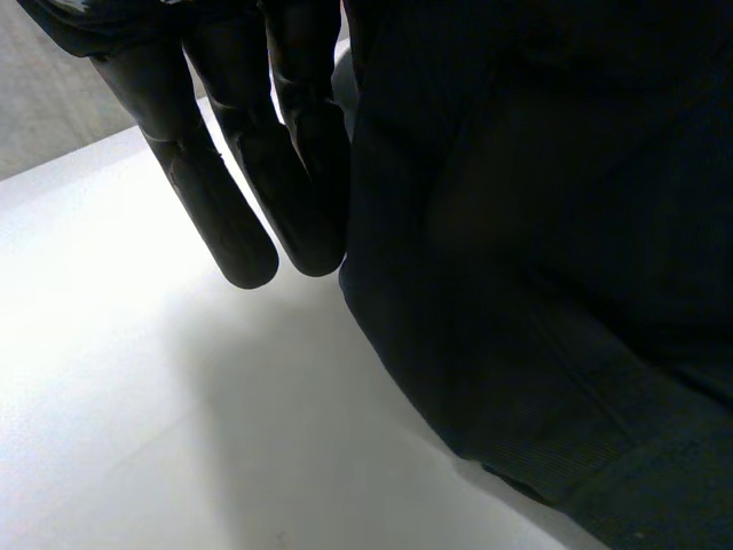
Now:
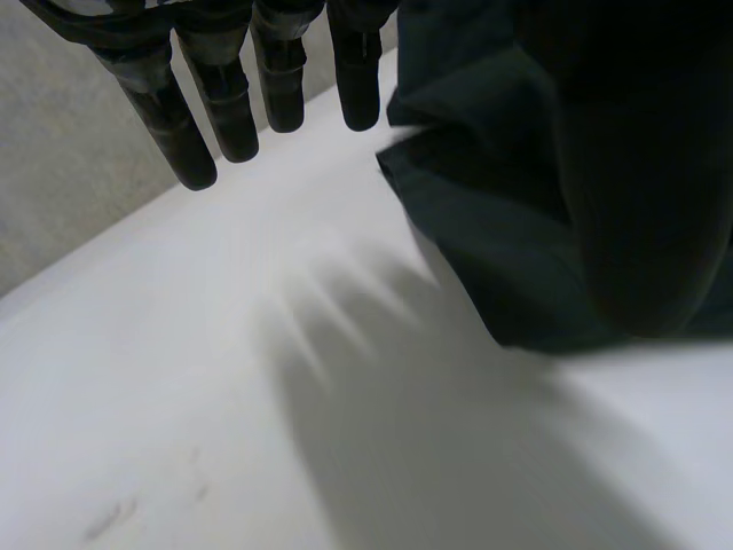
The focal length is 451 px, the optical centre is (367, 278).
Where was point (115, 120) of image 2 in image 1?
out of view
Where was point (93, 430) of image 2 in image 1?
out of view
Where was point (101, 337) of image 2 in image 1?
out of view
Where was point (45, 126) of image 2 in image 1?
out of view
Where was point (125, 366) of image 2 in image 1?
out of view
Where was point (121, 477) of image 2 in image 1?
out of view
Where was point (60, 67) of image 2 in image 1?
out of view
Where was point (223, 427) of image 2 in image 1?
out of view
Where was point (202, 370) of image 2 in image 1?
out of view
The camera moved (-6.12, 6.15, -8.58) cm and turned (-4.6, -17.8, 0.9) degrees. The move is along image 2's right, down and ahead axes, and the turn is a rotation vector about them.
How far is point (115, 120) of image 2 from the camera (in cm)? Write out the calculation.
Same point in image 1: out of view, so can't triangulate
Estimated depth ≈ 62.0 cm
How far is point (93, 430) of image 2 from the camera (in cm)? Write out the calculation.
Same point in image 1: out of view, so can't triangulate
Estimated depth ≈ 26.0 cm
